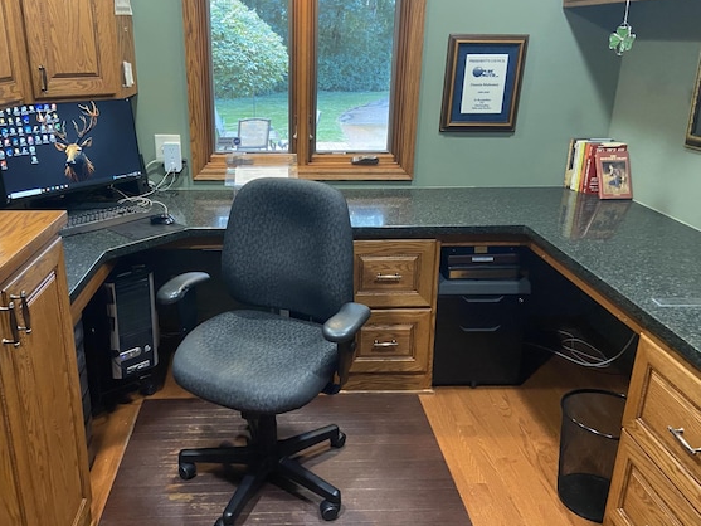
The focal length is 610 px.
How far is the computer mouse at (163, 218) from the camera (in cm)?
240.1
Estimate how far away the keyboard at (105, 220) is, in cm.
240.0
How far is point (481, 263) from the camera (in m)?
2.510
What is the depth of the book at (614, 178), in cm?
268.6
